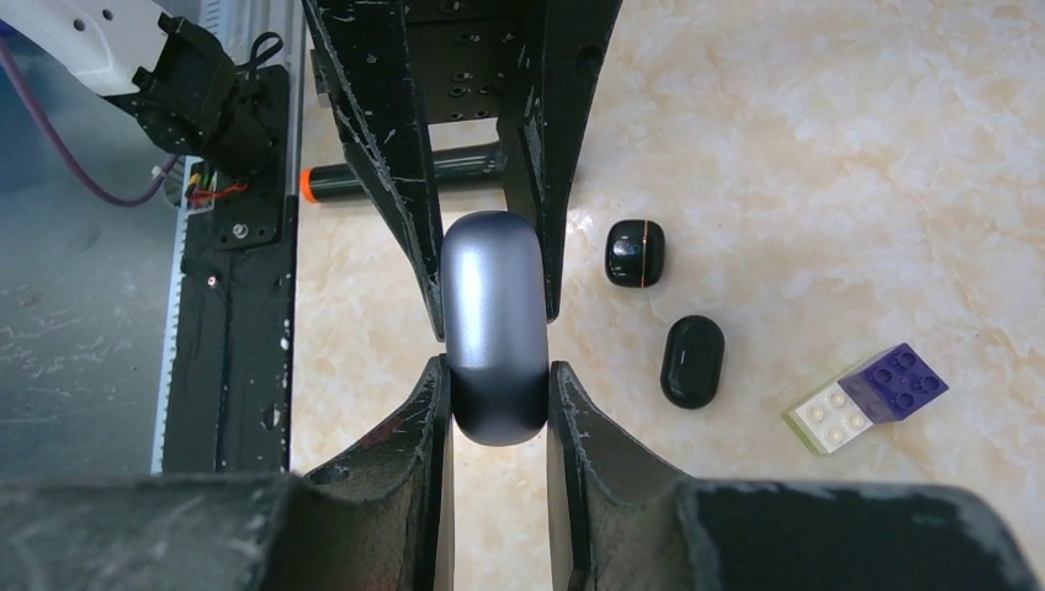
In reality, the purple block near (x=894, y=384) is 4.2 cm wide.
